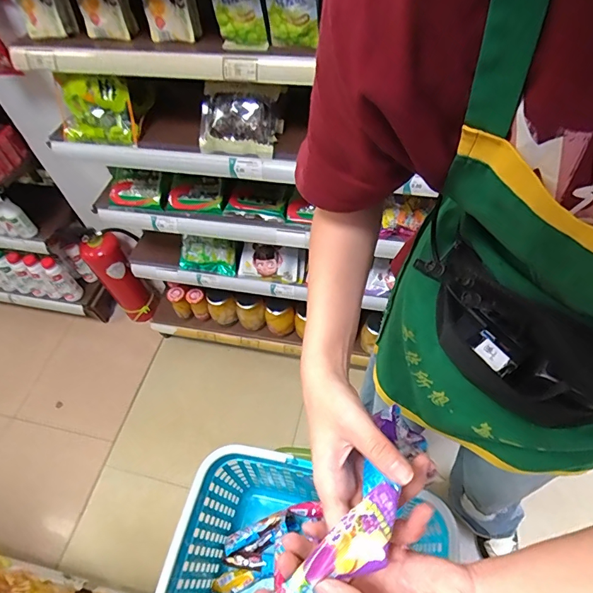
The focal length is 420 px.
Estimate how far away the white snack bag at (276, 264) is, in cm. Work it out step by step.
Edge pixels: (240, 259), (306, 268)
Physical span ~ 18.2 cm
Apparent span = sqrt((306 - 240)**2 + (268 - 259)**2) = 67 px
Distance from the camera = focal length * physical span / apparent span = 420 * 18.2 / 67 = 114.1 cm
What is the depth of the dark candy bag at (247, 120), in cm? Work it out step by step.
Edge pixels: (200, 120), (284, 120)
Physical span ~ 16.4 cm
Apparent span = 284 - 200 = 84 px
Distance from the camera = focal length * physical span / apparent span = 420 * 16.4 / 84 = 82.0 cm
